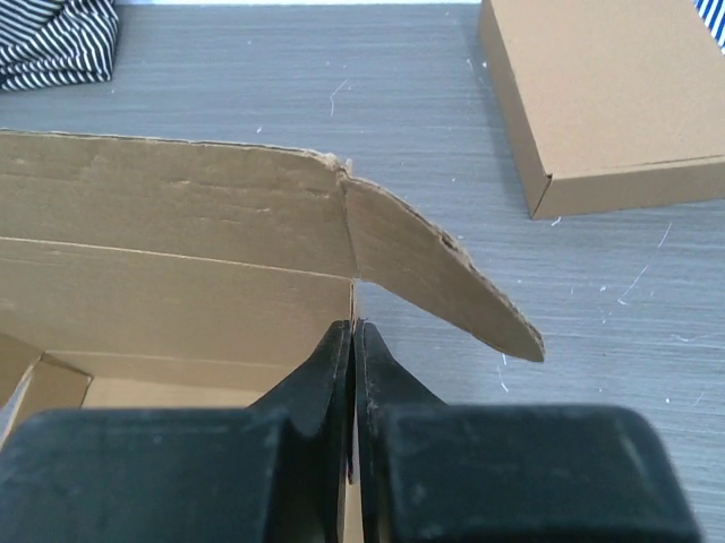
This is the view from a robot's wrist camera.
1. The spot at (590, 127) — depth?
0.369m
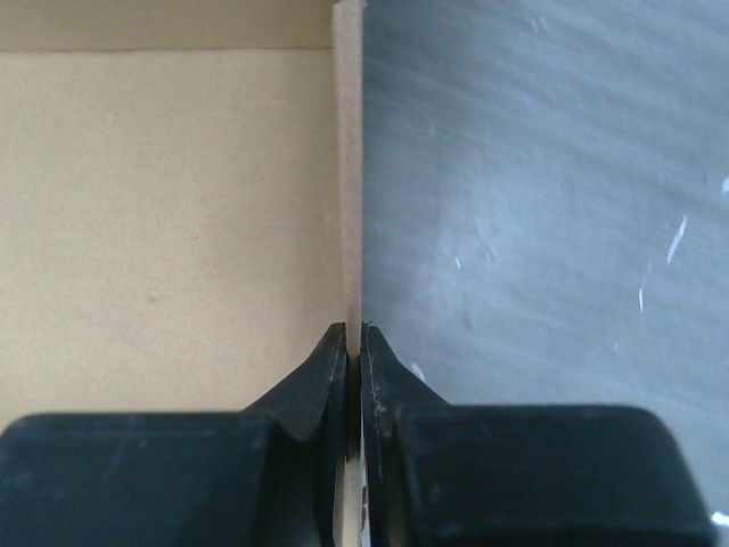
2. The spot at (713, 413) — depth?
0.199m
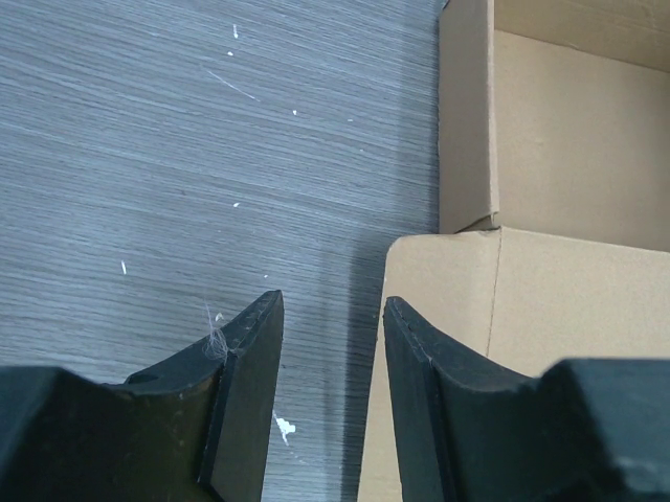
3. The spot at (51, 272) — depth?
0.208m
